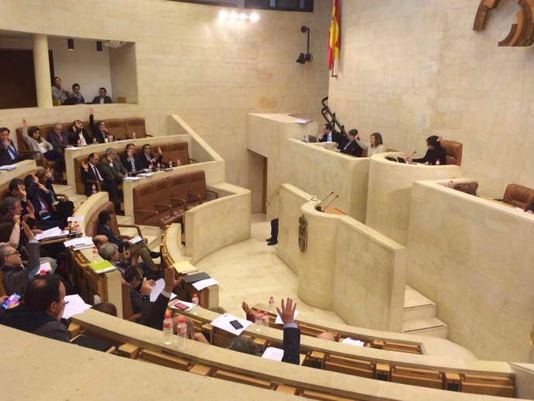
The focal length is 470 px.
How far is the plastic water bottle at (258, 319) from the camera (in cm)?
379.8
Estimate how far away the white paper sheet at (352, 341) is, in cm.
399.9
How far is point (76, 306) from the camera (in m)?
3.396
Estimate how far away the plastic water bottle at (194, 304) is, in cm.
396.3
